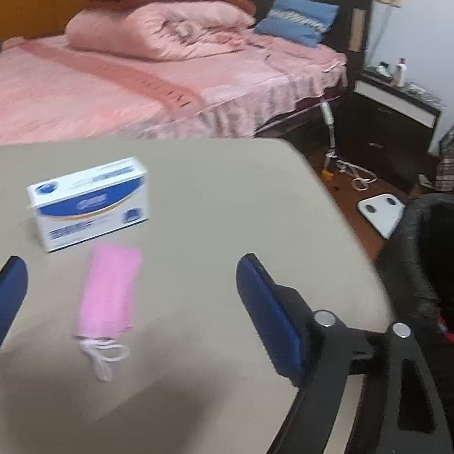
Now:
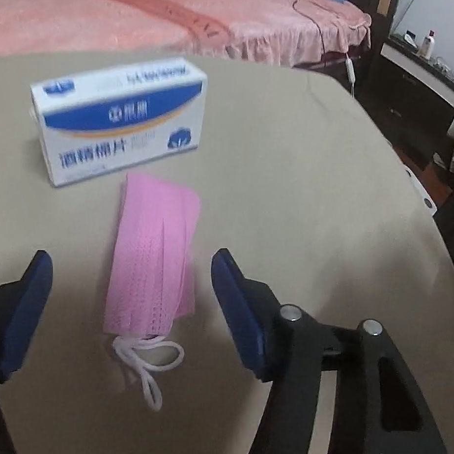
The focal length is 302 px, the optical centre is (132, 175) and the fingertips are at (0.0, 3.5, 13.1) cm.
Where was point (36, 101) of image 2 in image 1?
[31, 198]
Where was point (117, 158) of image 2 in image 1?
[88, 232]
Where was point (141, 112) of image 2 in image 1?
[101, 202]
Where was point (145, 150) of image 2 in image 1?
[106, 225]
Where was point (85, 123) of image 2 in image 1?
[64, 211]
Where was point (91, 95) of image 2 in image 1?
[67, 193]
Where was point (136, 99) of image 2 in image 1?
[97, 193]
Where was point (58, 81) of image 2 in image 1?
[46, 183]
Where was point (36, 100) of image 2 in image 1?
[31, 197]
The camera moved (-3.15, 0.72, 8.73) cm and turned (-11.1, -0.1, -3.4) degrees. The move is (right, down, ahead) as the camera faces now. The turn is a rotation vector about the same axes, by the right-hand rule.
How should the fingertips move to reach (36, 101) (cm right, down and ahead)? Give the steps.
Match in image 1: (31, 198)
Lens distortion: too large to triangulate
Estimated depth ≈ 15.3 cm
Right of the camera ≈ -5.1 cm
Down from the camera ≈ -4.0 cm
From the fingertips = (right, down, depth) - fingertips = (-5.1, -4.0, 15.3) - (0.0, 3.5, 13.1) = (-5.1, -7.5, 2.2) cm
Between the fingers? no
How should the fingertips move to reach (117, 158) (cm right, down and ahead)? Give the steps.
Match in image 1: (88, 232)
Lens distortion: small
Corrected for the turn = (88, 232) rotated by (11.1, 0.1, 3.4) degrees = (88, 170)
Shift in x = 88 - 117 = -29 px
Pixels from centre = 88 - 132 = -44 px
Depth = (focal length * move right - pixels from centre * move ahead) / shift = (302 * (-3.15) - (-44) * 8.73) / (-29) = (-951.3 - (-384.12)) / (-29) = -567.18 / (-29) = 19.6 cm
Right of the camera = (x - centre x) * depth / focal length = (117 - 132) * 19.6 / 302 = -1.0 cm
Down from the camera = (y - centre y) * depth / focal length = (158 - 175) * 19.6 / 302 = -1.1 cm
From the fingertips = (right, down, depth) - fingertips = (-1.0, -1.1, 19.6) - (0.0, 3.5, 13.1) = (-1.0, -4.6, 6.5) cm
Between the fingers? no
